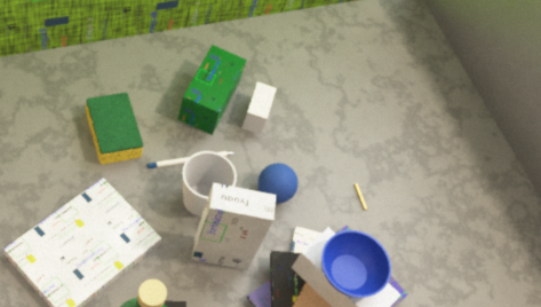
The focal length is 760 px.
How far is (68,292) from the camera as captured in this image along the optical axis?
1.07m

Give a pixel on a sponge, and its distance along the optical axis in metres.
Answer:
[113, 127], 1.208 metres

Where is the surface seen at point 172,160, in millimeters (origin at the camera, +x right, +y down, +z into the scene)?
(-161, 12, 1236)

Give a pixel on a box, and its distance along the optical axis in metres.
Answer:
[232,226], 1.057 metres

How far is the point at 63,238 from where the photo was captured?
110.9cm

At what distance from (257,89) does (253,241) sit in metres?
0.32

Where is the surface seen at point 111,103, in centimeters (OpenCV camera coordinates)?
(-26.1, -8.2, 123.1)

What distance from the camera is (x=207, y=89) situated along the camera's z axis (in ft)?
4.11

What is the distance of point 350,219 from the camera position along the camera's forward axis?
126.8 centimetres

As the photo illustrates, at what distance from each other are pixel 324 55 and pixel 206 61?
264 millimetres

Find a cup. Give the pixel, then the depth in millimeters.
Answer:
(204, 176), 1216 millimeters

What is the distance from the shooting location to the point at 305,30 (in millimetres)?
1464

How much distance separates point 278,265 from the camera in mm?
1160

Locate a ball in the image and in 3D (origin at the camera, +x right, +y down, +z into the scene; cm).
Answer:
(278, 181), at (1.2, 4.4, 120.0)

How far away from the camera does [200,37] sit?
1.40 meters

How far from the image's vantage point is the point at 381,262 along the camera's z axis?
1.08 m
